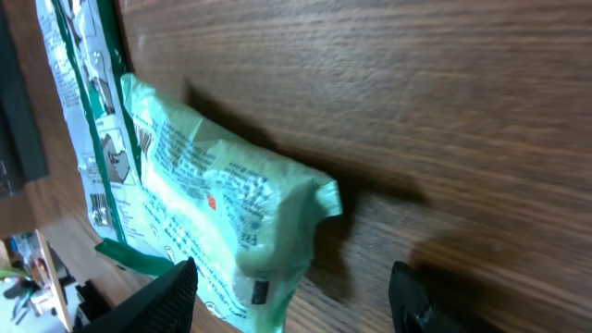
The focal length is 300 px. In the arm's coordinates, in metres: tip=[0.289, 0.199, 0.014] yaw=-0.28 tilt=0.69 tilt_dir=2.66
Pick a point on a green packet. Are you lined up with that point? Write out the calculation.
Green packet: pixel (237, 203)
Spot straight below the gripper: (295, 273)
Error right in the picture ≈ -0.019 m
Error up in the picture ≈ 0.020 m
Picture right, in the arm's axes = (cos(yaw), sin(yaw)) = (cos(-0.28), sin(-0.28)) = (0.961, -0.276)
Picture up, in the arm's axes = (-sin(yaw), cos(yaw)) = (0.276, 0.961)
Move = error right × picture right + error up × picture up = -0.019 × (0.961, -0.276) + 0.020 × (0.276, 0.961) = (-0.013, 0.024) m
New position = tip + move = (0.289, 0.199) + (-0.013, 0.024) = (0.276, 0.223) m
Distance to move = √((-0.013)² + 0.024²) = 0.027 m
Lined up (within 0.02 m)? 0.027 ≥ 0.02, so no
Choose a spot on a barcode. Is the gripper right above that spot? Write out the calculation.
Barcode: pixel (99, 209)
Spot straight below the gripper: (295, 273)
Error right in the picture ≈ -0.231 m
Error up in the picture ≈ -0.053 m (measured in the arm's xy plane; from this camera angle, the point appears above the landing spot)
Picture right, in the arm's axes = (cos(yaw), sin(yaw)) = (cos(-0.28), sin(-0.28)) = (0.961, -0.276)
Picture up, in the arm's axes = (-sin(yaw), cos(yaw)) = (0.276, 0.961)
Move = error right × picture right + error up × picture up = -0.231 × (0.961, -0.276) + (-0.053) × (0.276, 0.961) = (-0.237, 0.013) m
New position = tip + move = (0.289, 0.199) + (-0.237, 0.013) = (0.052, 0.212) m
Distance to move = √((-0.237)² + 0.013²) = 0.237 m
Lined up (within 0.02 m)? 0.237 ≥ 0.02, so no
